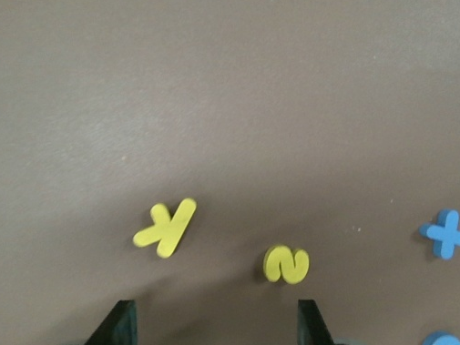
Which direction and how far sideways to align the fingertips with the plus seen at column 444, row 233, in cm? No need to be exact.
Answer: Right 14 centimetres.
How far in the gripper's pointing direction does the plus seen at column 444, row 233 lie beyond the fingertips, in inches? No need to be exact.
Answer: Approximately 2 inches.
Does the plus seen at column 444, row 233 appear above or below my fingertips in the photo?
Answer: Above.
